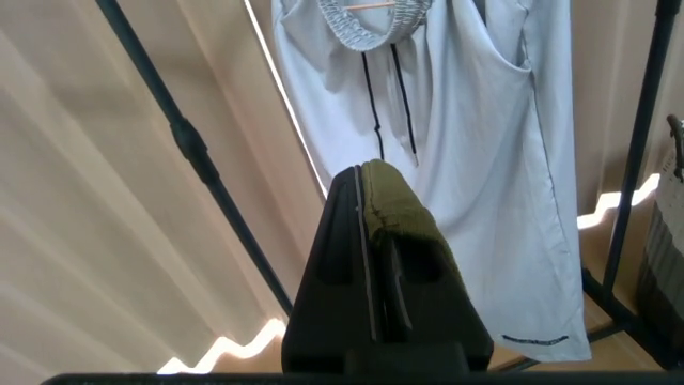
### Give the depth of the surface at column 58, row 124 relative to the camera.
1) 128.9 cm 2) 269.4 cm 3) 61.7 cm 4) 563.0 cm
3) 61.7 cm

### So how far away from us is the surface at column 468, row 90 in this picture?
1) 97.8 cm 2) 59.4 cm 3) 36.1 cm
3) 36.1 cm

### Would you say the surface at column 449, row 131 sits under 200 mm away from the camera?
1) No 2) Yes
1) No

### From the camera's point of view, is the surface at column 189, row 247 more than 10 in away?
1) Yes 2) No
1) Yes

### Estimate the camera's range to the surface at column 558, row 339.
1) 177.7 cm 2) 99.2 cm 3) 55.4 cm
3) 55.4 cm

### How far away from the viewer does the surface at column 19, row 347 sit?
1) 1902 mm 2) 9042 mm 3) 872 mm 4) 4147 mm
3) 872 mm

